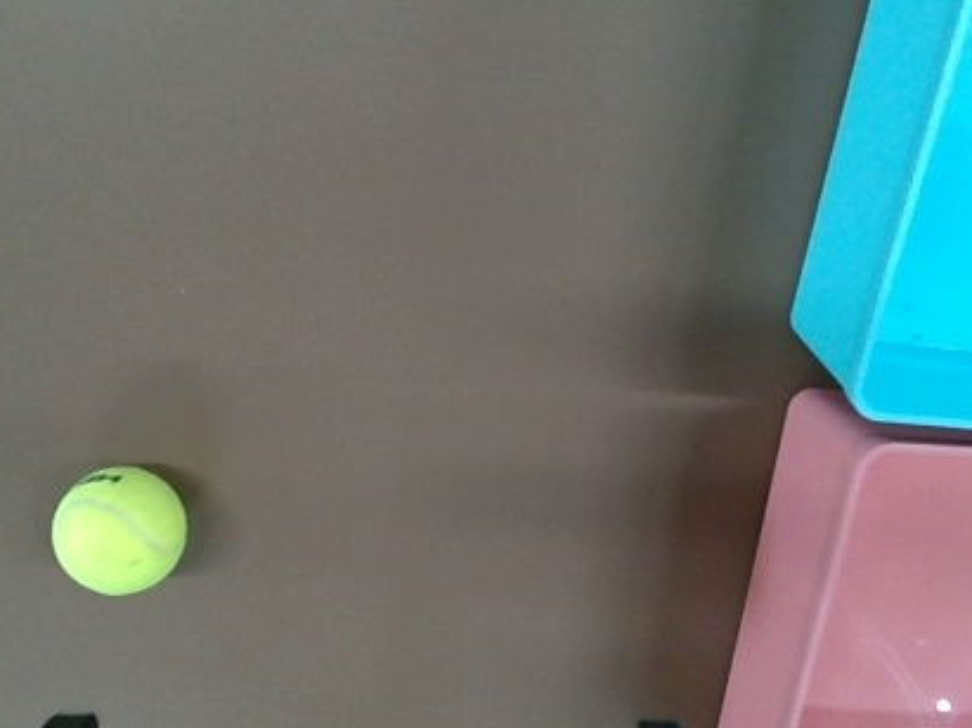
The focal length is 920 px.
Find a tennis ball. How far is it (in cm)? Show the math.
Position in the image: (124, 523)
Endpoints: (53, 530), (185, 530)
Size in the image = 185 − 53 = 132 px
True size ≈ 6.5 cm
Depth = focal length × true size / size in the image = 920 × 6.5 / 132 = 45.3 cm
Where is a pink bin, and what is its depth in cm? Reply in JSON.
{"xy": [958, 691], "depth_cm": 55.8}
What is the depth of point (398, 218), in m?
0.462
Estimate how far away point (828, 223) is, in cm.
44.1
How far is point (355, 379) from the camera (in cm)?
49.0
